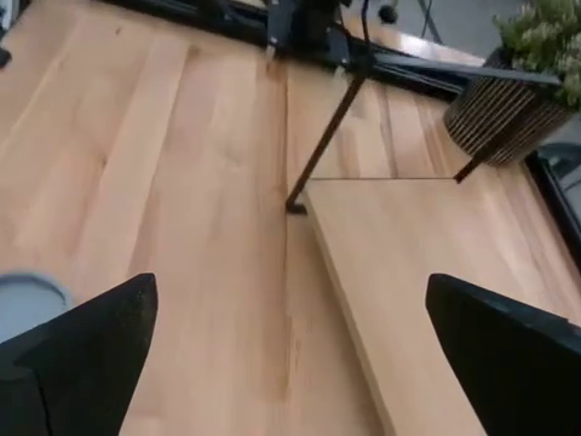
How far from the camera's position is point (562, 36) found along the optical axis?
0.462 m

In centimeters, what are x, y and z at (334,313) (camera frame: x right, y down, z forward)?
(3.9, 8.6, 36.0)

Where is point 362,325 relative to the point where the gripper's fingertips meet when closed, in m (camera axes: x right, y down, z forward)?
(0.054, 0.065, 0.202)

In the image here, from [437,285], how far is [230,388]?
0.230m

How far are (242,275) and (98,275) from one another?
4.69 inches

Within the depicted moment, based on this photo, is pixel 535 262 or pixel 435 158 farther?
pixel 435 158

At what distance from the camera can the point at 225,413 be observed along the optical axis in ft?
0.918

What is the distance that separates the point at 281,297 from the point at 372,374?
0.324ft

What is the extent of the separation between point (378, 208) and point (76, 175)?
0.285 m

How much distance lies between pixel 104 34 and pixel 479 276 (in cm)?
50.7

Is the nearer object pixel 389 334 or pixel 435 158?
pixel 389 334

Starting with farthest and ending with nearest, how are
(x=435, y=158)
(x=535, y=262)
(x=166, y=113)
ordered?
(x=435, y=158) → (x=535, y=262) → (x=166, y=113)

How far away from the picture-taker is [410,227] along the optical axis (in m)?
0.391

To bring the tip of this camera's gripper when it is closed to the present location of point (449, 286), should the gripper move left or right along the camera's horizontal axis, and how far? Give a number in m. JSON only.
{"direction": "right", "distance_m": 0.037}

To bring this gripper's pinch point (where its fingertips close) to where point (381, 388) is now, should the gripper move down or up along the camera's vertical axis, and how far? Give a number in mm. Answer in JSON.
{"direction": "down", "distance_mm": 104}

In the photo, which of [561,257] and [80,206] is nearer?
[80,206]

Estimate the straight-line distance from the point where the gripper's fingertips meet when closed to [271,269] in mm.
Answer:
254

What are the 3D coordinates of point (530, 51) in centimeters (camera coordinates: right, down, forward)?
(28.0, -19.5, 48.0)

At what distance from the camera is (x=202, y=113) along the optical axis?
1.467 feet

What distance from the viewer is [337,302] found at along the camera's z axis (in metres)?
0.367

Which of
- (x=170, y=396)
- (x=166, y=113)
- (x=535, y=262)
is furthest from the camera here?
(x=535, y=262)

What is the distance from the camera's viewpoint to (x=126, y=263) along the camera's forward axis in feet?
1.031

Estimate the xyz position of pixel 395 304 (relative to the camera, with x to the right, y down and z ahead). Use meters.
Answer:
(0.086, 0.072, 0.333)

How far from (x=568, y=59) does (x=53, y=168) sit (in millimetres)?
553

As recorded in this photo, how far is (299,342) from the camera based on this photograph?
33.1 cm

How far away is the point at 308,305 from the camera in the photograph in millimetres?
354

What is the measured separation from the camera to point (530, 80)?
481 mm
